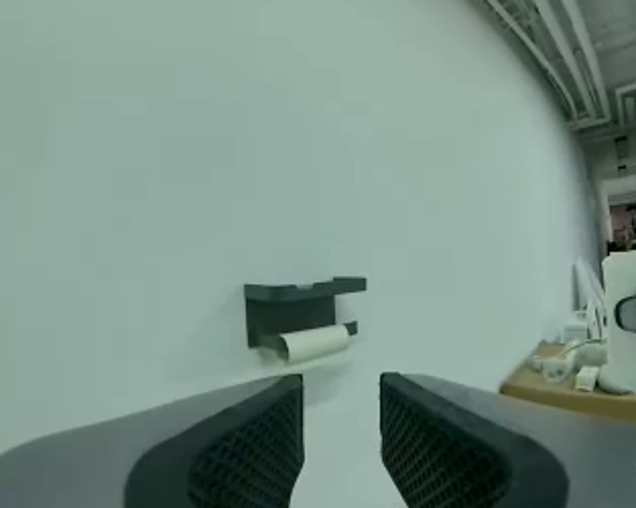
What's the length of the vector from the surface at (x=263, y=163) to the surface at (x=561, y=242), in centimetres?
220.3 centimetres

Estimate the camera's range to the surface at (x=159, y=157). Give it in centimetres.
41.6 centimetres

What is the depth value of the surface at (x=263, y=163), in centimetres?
51.2 centimetres

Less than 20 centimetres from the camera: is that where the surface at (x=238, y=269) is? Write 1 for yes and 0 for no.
0

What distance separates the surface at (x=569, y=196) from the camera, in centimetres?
216.7 centimetres

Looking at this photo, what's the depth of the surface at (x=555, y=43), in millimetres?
1519 millimetres

